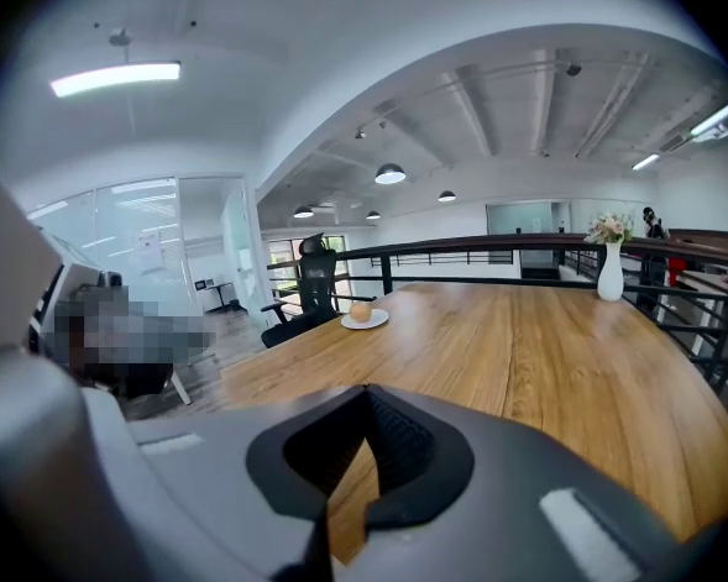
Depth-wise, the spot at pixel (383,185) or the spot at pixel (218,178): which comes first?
spot at pixel (218,178)
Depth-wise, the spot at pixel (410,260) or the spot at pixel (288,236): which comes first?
spot at pixel (288,236)
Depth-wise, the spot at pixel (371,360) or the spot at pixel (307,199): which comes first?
spot at pixel (371,360)
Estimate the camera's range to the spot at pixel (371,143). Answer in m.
3.77
